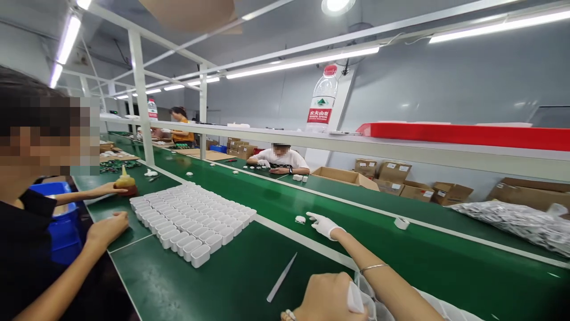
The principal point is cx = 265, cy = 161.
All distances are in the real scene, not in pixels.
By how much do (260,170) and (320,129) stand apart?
93.5 cm

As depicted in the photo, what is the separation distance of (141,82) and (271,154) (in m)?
1.16

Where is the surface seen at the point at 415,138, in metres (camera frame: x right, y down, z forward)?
(0.316, -0.065, 0.300)

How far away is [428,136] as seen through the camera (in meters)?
0.29

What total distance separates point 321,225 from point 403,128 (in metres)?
0.42

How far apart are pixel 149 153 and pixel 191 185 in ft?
2.40

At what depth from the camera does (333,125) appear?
10.657ft

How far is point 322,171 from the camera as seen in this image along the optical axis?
1.75m

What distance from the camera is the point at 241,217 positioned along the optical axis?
1.674 feet

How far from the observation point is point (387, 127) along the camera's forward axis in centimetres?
30.3

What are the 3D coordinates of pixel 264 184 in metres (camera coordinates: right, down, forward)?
(-0.016, 0.203, 0.951)

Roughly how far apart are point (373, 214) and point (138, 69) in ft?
5.58

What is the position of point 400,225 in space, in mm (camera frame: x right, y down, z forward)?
(558, 351, 591)

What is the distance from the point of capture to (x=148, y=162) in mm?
1224

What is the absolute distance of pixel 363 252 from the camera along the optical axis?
333 millimetres

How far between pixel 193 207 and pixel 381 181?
3.44 m

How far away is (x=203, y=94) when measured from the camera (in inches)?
49.16

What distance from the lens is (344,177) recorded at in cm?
157.8
